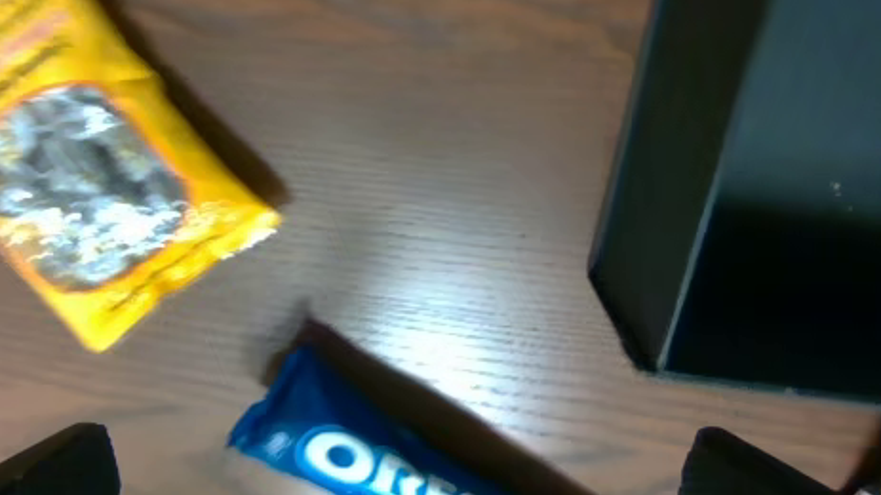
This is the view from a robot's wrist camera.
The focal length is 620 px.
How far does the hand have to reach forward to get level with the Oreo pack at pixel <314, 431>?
12.9cm or so.
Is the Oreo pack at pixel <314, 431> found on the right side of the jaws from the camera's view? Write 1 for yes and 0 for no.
0
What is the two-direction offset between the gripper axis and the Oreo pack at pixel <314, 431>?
It's 3.2cm to the left and 11.6cm down.
